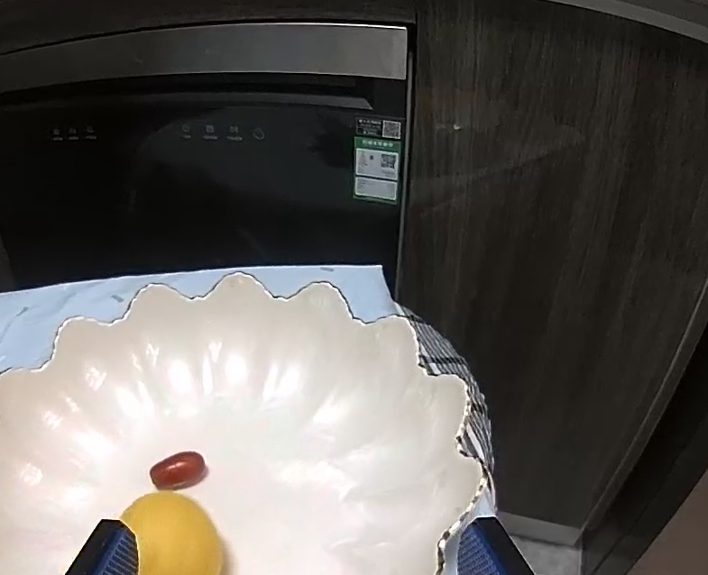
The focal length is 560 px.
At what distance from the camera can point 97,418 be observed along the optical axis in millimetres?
328

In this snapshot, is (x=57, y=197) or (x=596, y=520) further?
(x=596, y=520)

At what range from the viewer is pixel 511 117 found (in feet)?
1.527

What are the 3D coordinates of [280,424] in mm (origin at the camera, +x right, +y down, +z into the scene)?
(-47, 88, 348)

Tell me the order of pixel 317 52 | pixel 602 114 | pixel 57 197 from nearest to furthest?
1. pixel 602 114
2. pixel 317 52
3. pixel 57 197

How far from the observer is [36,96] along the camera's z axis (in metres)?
0.573

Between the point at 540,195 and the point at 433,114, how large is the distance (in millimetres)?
122

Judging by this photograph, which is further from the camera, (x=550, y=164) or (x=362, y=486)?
(x=550, y=164)

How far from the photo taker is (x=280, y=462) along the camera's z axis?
32.3 centimetres

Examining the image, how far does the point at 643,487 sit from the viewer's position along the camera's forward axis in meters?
0.592

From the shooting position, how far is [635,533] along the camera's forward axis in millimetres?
572

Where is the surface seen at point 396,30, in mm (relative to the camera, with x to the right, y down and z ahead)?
(41, -226, 448)

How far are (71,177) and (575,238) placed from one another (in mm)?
581

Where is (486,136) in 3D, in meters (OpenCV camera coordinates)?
(0.120, -0.138, 0.481)

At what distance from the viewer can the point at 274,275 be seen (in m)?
0.503

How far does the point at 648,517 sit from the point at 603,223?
1.148ft

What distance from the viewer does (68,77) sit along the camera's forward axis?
544 millimetres

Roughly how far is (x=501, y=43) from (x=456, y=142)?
10.3 centimetres

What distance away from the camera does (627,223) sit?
0.481 m

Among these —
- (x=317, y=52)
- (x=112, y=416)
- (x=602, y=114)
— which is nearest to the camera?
(x=112, y=416)

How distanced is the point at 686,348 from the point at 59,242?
79.3cm

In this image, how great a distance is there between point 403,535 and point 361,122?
37.2cm

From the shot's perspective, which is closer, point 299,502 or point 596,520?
point 299,502
